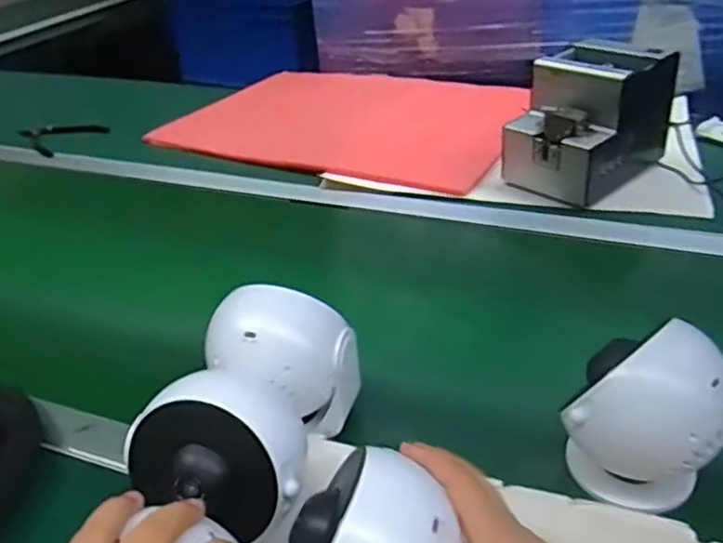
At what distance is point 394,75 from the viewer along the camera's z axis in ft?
4.091

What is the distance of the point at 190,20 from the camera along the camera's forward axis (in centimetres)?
231.8

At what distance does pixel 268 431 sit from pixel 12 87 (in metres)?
1.242

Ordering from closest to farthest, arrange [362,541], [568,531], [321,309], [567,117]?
1. [362,541]
2. [568,531]
3. [321,309]
4. [567,117]

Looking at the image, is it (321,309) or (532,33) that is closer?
(321,309)

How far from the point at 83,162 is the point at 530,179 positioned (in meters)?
0.669

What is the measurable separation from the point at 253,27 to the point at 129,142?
126.6 centimetres

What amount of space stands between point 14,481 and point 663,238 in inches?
26.92

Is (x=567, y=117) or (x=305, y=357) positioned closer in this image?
(x=305, y=357)

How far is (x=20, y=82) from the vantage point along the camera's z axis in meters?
1.370

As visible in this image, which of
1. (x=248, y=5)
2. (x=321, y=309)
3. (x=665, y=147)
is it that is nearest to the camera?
(x=321, y=309)

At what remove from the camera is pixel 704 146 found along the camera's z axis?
0.940m

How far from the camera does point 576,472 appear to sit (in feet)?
1.610

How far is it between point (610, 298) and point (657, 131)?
23.5cm

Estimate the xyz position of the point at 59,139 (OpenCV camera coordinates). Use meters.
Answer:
(-0.494, -0.217, 1.126)

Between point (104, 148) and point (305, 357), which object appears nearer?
point (305, 357)

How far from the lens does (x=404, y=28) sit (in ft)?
3.928

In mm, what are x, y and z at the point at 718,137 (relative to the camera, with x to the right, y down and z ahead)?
(490, -184, 944)

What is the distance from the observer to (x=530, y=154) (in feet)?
2.715

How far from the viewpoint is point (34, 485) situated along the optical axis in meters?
0.498

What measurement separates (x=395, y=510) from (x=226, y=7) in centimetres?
223.0

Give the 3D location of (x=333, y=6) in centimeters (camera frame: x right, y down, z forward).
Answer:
(-5.0, -46.8, 121.8)

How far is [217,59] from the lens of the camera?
2324 millimetres
